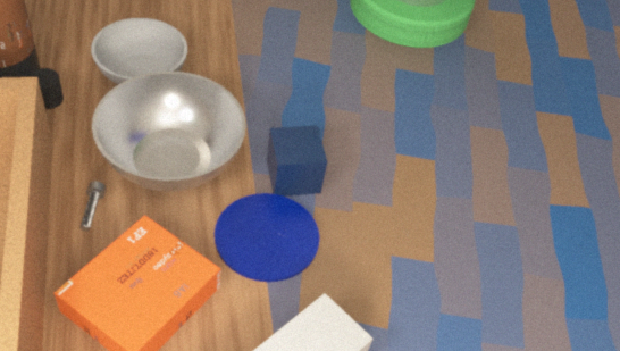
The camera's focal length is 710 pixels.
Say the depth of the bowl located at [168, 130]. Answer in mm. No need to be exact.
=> That's 639 millimetres.
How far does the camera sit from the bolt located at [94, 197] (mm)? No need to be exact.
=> I'd estimate 574 millimetres.
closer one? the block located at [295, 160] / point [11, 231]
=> Point [11, 231] is closer to the camera.
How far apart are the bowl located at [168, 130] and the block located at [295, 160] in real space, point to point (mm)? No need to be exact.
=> Roughly 131 millimetres in a straight line.
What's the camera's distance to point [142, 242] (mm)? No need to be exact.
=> I'd say 531 millimetres.
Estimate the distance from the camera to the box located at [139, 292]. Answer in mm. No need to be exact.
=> It's roughly 503 millimetres from the lens.
